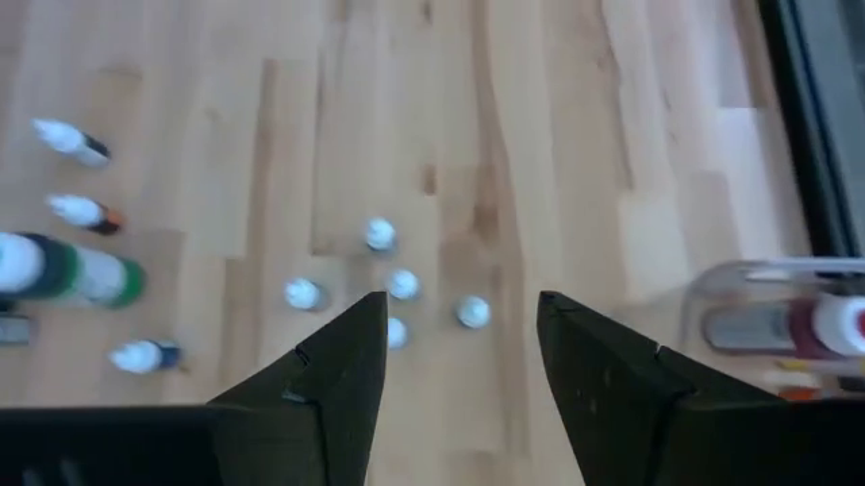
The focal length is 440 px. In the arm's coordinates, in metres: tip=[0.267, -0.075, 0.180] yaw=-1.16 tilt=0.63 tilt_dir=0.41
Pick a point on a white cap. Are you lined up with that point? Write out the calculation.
White cap: pixel (22, 258)
Where the gripper would land if lowered vertically: (444, 345)
Error right in the picture ≈ -0.202 m
Error up in the picture ≈ 0.035 m
Picture right, in the arm's axes = (cos(yaw), sin(yaw)) = (cos(-1.16), sin(-1.16)) = (0.399, -0.917)
Picture up, in the arm's axes = (-sin(yaw), cos(yaw)) = (0.917, 0.399)
Move = error right × picture right + error up × picture up = -0.202 × (0.399, -0.917) + 0.035 × (0.917, 0.399) = (-0.049, 0.199) m
Target = tip + move = (0.267, -0.075) + (-0.049, 0.199) = (0.218, 0.124) m
Length of the move = √((-0.049)² + 0.199²) = 0.205 m
Lined up (within 0.02 m)? 0.205 ≥ 0.02, so no
